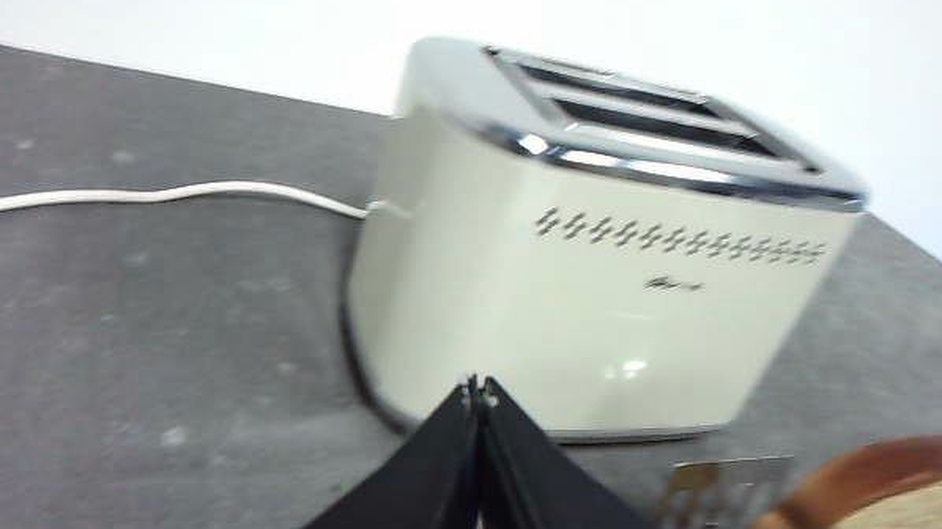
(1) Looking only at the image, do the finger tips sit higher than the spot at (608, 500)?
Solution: yes
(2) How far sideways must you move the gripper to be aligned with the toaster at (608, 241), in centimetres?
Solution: right by 5.9 centimetres
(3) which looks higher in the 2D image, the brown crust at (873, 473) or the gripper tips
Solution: the gripper tips
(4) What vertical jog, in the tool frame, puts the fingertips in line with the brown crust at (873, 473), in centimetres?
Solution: down by 7.8 centimetres
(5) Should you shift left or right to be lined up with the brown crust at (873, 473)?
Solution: right
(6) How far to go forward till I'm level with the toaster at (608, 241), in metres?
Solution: approx. 0.189 metres
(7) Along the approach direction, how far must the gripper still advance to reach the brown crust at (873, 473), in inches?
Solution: approx. 3.2 inches
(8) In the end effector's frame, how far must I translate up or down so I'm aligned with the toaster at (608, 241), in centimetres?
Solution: down by 3.4 centimetres
